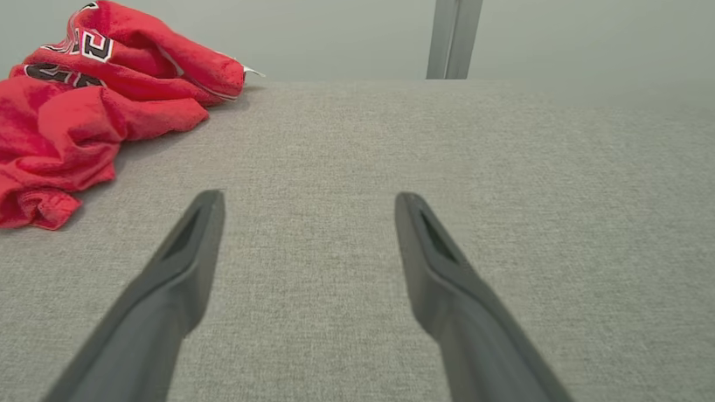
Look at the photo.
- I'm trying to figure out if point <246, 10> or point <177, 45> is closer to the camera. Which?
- Point <177, 45>, it seems.
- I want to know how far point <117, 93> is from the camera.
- Roughly 324 mm from the viewpoint.
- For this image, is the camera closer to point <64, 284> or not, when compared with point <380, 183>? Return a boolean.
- True
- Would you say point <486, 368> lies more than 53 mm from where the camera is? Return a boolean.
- True
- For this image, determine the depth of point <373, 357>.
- Roughly 204 mm.
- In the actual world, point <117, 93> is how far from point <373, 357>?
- 286 mm or so.
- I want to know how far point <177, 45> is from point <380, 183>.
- Looks like 213 mm.
